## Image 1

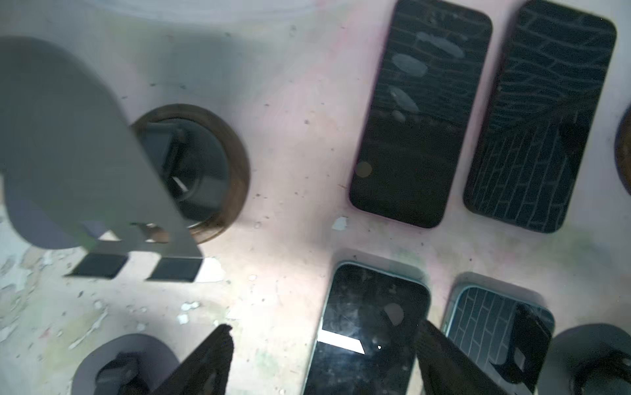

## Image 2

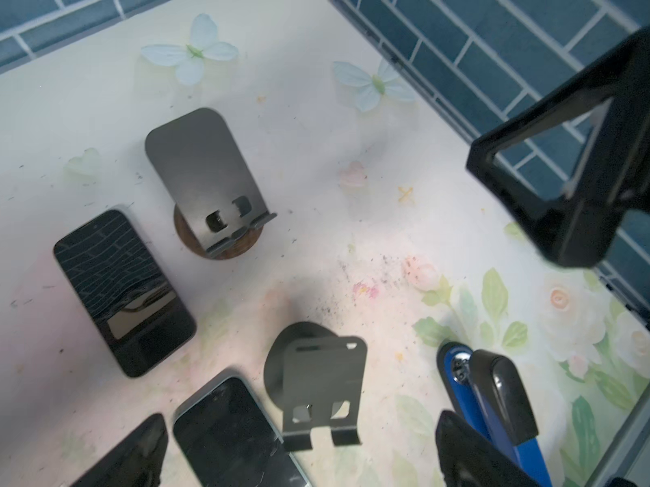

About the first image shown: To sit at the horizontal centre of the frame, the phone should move left.
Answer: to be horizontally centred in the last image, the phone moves right.
